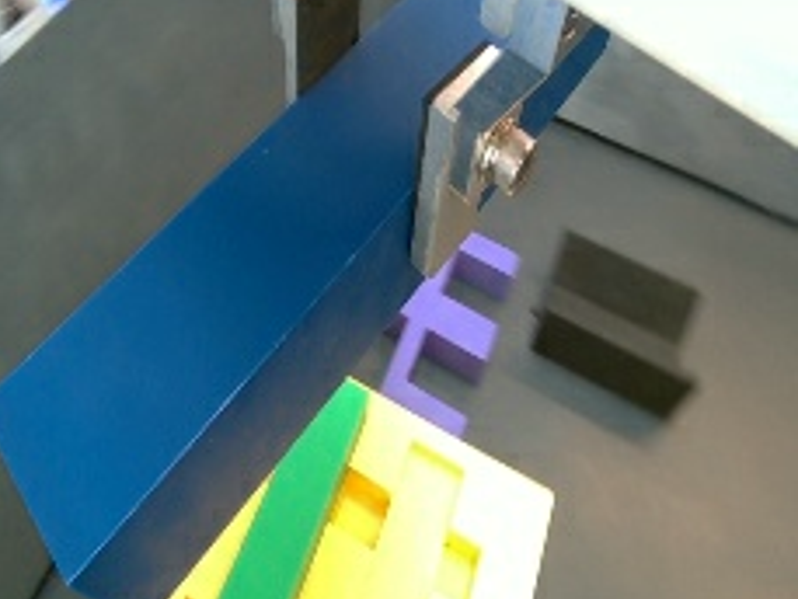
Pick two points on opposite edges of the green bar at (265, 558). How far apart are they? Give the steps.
Real size ≈ 3.8 cm
Opposite edges: (242, 549), (303, 574)
Apparent size = sqrt((303 - 242)^2 + (574 - 549)^2) = 66 px
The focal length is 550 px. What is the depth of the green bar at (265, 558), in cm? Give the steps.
Depth = focal length * real size / apparent size = 550 * 3.8 / 66 = 31.7 cm
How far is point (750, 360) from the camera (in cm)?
47.5
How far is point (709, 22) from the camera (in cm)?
5.7
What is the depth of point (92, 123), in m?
0.431
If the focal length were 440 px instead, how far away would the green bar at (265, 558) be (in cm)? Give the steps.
Depth = focal length * real size / apparent size = 440 * 3.8 / 66 = 25.3 cm
